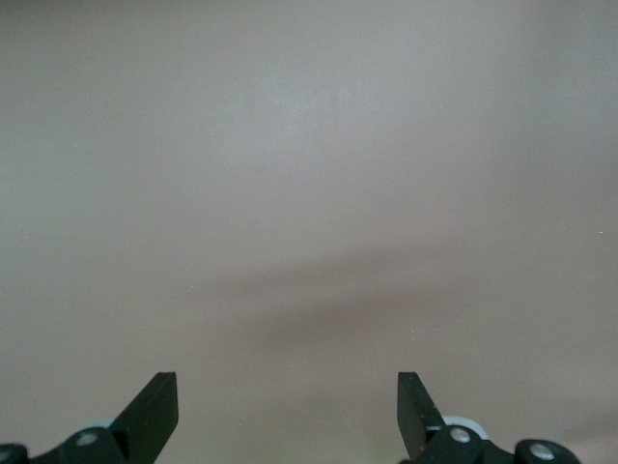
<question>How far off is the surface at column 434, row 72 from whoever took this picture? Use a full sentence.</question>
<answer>The distance between the lens and the surface at column 434, row 72 is 56.1 cm.</answer>
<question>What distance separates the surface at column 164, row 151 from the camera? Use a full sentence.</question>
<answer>From the lens, the surface at column 164, row 151 is about 58.2 cm away.</answer>
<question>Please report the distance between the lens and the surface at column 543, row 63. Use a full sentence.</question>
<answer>The estimated depth of the surface at column 543, row 63 from the camera is 55.9 cm.</answer>
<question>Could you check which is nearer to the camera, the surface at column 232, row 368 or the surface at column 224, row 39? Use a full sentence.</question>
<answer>Measured from the camera, the closer of the surface at column 232, row 368 and the surface at column 224, row 39 is the surface at column 224, row 39.</answer>
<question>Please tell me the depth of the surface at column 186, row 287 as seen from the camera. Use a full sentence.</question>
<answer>The surface at column 186, row 287 appears at a camera distance of 61.8 cm.</answer>
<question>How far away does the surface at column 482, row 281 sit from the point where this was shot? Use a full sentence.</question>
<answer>The surface at column 482, row 281 has a depth from the camera of 61.6 cm.</answer>
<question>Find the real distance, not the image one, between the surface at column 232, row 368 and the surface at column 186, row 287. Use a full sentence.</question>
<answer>The segment joining the surface at column 232, row 368 and the surface at column 186, row 287 has a length of 16.1 cm.</answer>
